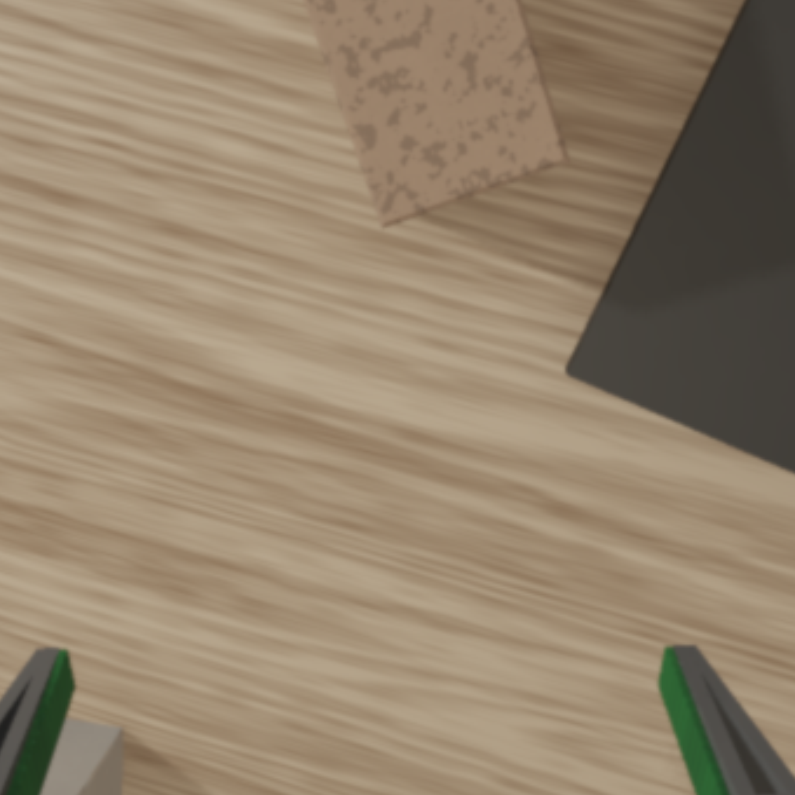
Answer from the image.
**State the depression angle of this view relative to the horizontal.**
Around 75°.

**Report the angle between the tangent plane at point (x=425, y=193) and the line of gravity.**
Around 89°.

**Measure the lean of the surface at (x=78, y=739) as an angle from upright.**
Around 0°.

